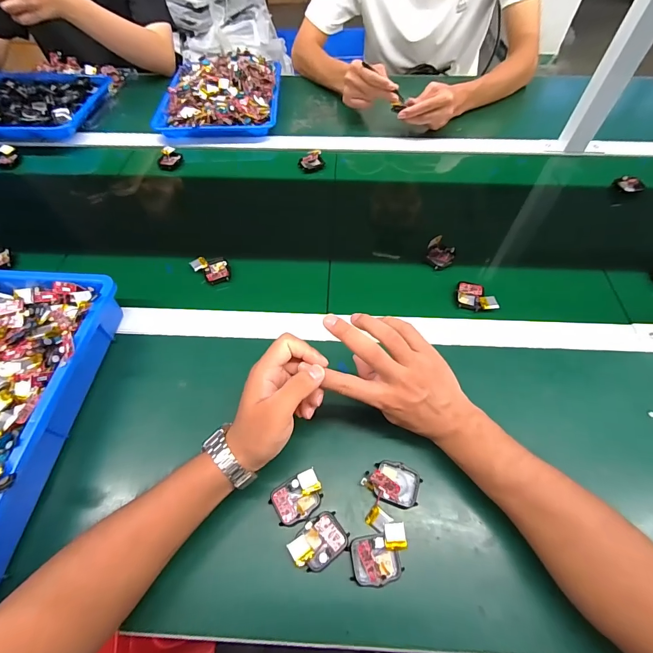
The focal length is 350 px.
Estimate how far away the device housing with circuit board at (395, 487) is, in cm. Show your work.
Edge pixels: (360, 480), (417, 502)
True size ≈ 6.3 cm
Size in the image = √((417 - 360)² + (502 - 480)²) = 61 px
Depth = focal length × true size / size in the image = 350 × 6.3 / 61 = 36.1 cm
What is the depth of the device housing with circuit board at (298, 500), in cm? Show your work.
Edge pixels: (273, 507), (321, 483)
True size ≈ 5.3 cm
Size in the image = √((321 - 273)² + (507 - 483)²) = 54 px
Depth = focal length × true size / size in the image = 350 × 5.3 / 54 = 34.4 cm
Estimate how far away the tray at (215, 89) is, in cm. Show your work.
Edge pixels: (153, 115), (277, 111)
True size ≈ 27.3 cm
Size in the image = √((277 - 153)² + (115 - 111)²) = 124 px
Depth = focal length × true size / size in the image = 350 × 27.3 / 124 = 77.1 cm
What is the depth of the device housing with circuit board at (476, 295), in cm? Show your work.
Edge pixels: (455, 295), (499, 304)
True size ≈ 6.3 cm
Size in the image = √((499 - 455)² + (304 - 295)²) = 45 px
Depth = focal length × true size / size in the image = 350 × 6.3 / 45 = 49.0 cm
